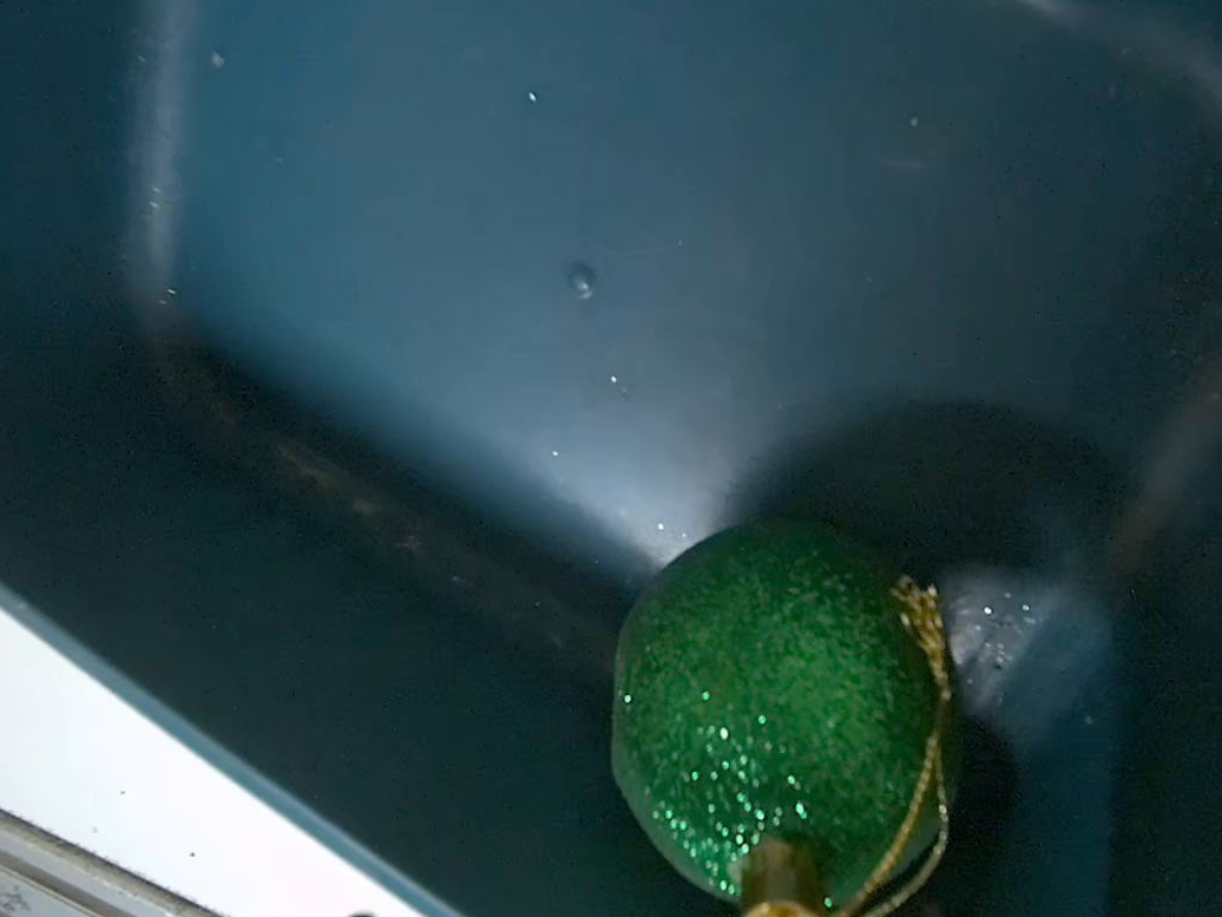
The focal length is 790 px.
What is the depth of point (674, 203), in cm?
15.0
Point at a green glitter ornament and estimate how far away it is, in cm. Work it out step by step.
Location: (786, 700)
Edges: (661, 850), (935, 594)
Span in pixels = √((935 − 661)² + (850 − 594)²) = 375 px
Actual span ≈ 6.0 cm
Distance from the camera = focal length × actual span ÷ span in pixels = 790 × 6.0 ÷ 375 = 12.6 cm
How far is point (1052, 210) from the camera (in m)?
0.129
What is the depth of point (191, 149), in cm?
18.2
